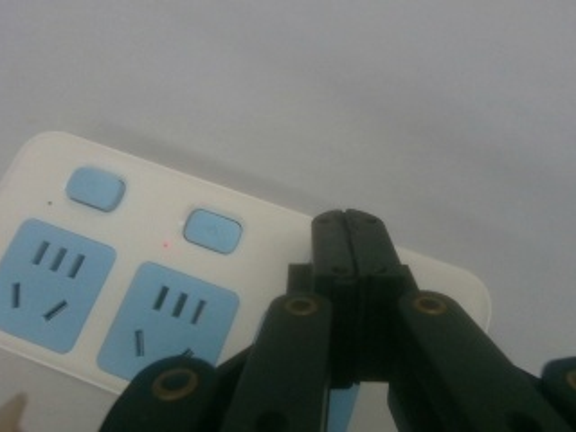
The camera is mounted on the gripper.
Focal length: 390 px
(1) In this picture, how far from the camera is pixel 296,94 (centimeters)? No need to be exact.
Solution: Estimated at 17cm.
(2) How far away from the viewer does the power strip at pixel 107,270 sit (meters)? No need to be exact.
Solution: Depth: 0.13m.
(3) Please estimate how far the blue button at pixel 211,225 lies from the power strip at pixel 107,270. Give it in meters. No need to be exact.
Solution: 0.04m
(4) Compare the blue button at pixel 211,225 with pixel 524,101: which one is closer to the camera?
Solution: The blue button at pixel 211,225 is in front.
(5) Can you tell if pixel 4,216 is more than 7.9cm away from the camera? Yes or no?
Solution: Yes
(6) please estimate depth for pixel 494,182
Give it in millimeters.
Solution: About 162mm from the camera.
